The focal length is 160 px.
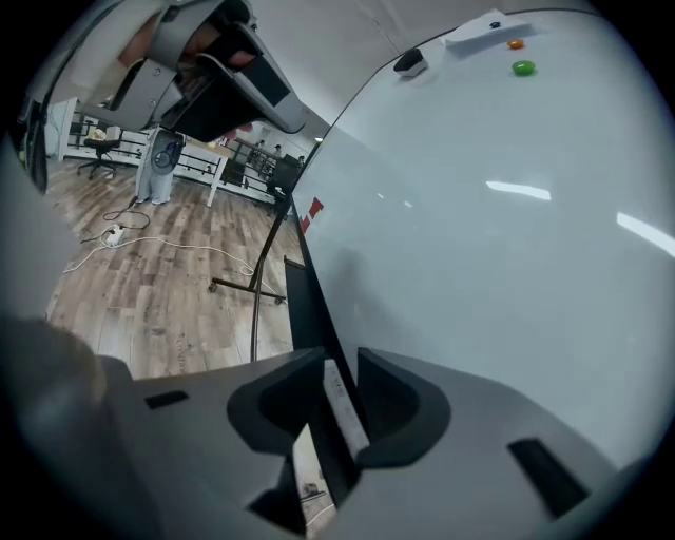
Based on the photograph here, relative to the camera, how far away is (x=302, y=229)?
0.42 metres

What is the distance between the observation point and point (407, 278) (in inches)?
4.94

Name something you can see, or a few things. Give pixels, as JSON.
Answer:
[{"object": "black tray ledge", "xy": [307, 307]}, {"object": "whiteboard marker", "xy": [343, 406]}]

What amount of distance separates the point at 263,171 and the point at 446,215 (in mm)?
4106

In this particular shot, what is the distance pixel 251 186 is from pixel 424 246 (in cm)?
398.1

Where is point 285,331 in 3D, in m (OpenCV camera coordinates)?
(-0.457, 0.520, 1.252)

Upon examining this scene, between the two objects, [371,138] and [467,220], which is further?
[371,138]

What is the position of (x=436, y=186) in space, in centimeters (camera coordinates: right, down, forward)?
(8.9, -7.7, 12.4)

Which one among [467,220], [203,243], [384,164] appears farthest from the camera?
[203,243]

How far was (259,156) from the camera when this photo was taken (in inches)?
116.01

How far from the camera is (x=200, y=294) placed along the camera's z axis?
1013mm

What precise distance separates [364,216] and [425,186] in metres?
0.09

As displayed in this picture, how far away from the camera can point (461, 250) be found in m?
0.10

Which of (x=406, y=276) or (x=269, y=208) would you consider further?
(x=269, y=208)

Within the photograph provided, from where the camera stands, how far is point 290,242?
2587 mm

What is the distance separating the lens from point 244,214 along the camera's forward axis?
92.86 inches

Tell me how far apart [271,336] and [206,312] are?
52.9cm

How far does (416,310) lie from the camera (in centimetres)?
11.1
